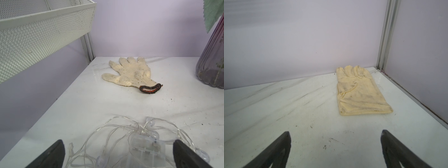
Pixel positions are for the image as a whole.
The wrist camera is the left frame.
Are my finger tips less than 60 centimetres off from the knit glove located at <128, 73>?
yes
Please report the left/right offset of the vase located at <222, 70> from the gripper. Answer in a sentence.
The off-center distance of the vase located at <222, 70> from the gripper centerline is 23 centimetres to the right.
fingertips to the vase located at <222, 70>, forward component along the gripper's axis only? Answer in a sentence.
The remaining forward travel before the fingers are even with the vase located at <222, 70> is 16 centimetres.
